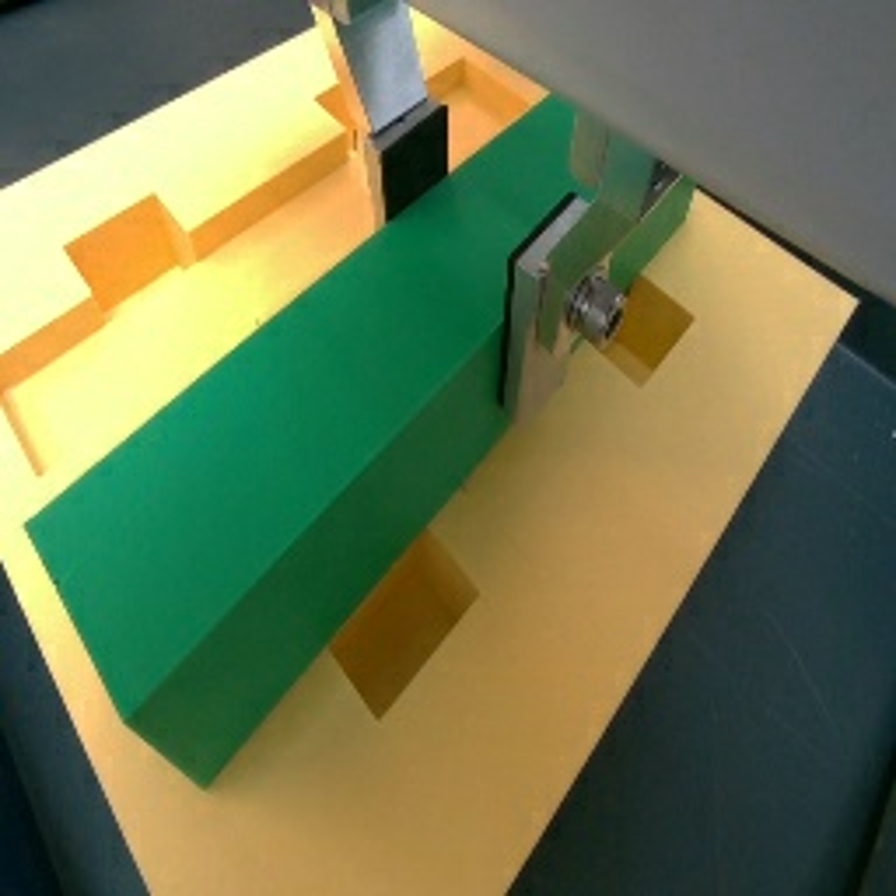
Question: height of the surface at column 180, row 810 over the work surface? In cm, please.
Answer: 5.4

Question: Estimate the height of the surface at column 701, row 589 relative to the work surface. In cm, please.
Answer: 0.0

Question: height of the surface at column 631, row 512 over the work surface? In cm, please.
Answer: 5.4

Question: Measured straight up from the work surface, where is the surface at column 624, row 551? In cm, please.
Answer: 5.4

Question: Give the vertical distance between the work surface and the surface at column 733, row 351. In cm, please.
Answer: 5.3

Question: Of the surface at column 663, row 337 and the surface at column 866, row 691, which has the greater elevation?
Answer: surface at column 663, row 337

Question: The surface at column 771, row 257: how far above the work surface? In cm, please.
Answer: 5.3

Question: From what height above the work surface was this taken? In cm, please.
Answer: 17.6

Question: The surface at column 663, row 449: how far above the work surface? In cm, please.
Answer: 5.4

